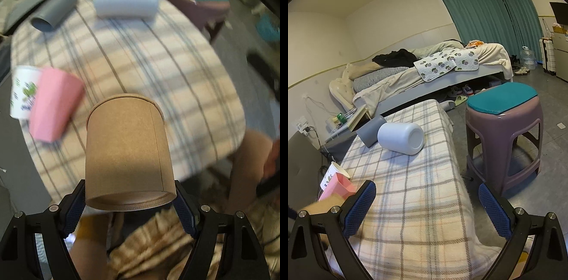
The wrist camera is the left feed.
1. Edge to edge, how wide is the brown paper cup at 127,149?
~7 cm.
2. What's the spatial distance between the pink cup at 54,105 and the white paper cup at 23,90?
~7 cm.
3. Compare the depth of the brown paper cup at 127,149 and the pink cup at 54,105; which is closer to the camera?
The brown paper cup.
